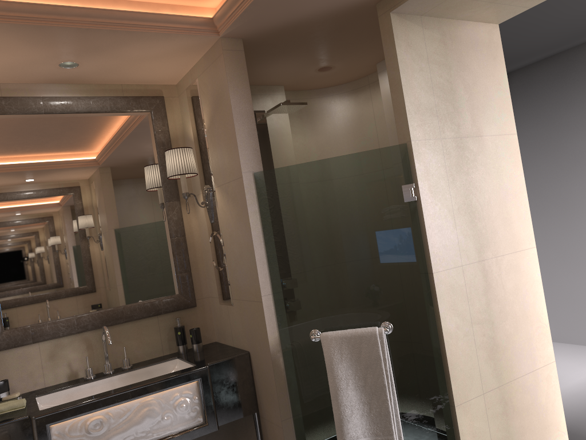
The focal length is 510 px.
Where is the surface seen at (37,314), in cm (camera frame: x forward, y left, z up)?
(269, 135, -50)

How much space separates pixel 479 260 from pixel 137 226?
6.28 ft

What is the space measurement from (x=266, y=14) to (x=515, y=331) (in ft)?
6.67

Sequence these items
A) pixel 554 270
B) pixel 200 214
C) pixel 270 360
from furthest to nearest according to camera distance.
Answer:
1. pixel 554 270
2. pixel 200 214
3. pixel 270 360

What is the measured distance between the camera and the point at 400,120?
2.44 m

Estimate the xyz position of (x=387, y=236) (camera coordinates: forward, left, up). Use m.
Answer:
(5.77, -1.08, -0.19)

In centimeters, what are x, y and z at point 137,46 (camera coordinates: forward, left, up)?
(253, 78, 87)

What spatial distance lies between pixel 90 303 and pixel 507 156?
7.99 feet

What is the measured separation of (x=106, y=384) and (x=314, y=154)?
2.11 metres

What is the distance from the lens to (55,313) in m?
2.73

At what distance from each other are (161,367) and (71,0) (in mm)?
1924

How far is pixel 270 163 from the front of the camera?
3.50 meters

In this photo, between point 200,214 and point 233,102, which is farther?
point 200,214

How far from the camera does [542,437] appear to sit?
267cm

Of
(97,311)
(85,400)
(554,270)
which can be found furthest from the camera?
(554,270)

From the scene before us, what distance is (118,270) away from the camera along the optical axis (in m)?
2.92

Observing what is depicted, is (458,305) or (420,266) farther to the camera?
(420,266)

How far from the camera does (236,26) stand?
248 cm

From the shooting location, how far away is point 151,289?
3004mm

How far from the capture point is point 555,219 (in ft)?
15.5

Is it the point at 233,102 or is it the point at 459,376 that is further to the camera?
the point at 233,102

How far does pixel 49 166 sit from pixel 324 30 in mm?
1673

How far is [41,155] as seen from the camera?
9.10 feet
